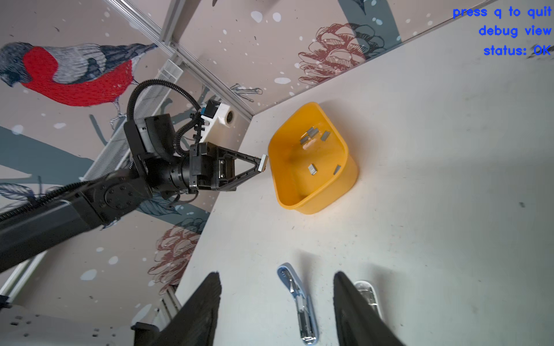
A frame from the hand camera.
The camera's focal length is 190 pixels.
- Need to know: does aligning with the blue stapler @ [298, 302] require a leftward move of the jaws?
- No
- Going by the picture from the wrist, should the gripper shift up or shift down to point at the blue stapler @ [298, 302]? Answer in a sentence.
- As shown by the wrist cam, the gripper reaches the blue stapler @ [298, 302] in aim by moving down.
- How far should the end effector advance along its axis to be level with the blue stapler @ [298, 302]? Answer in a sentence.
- To be level with the blue stapler @ [298, 302], the gripper must still advance 12.7 centimetres.
